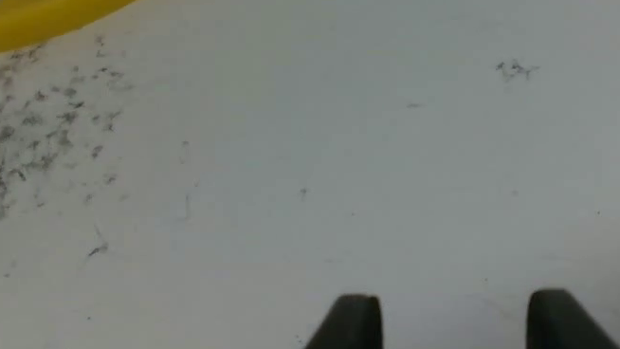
**Depth of point (93, 292) from the viewer (metres)? Roughly is fine.**
approx. 0.30 meters

**distance camera point (465, 172)
[metres] Roughly is fine.**
approx. 0.29 meters

**Depth reading at point (94, 118) (metres)? Roughly is fine.**
approx. 0.37 meters

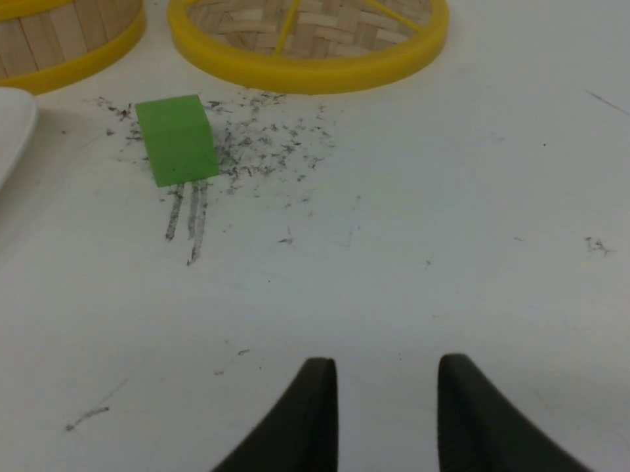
**Depth of point (180, 20) from the viewer (metres)? Roughly is fine.**
approx. 0.46 meters

**distance camera point (553, 246)
[metres] Roughly is fine.**
approx. 0.31 meters

**Depth reading at point (197, 415) (metres)? Roughly is fine.**
approx. 0.24 meters

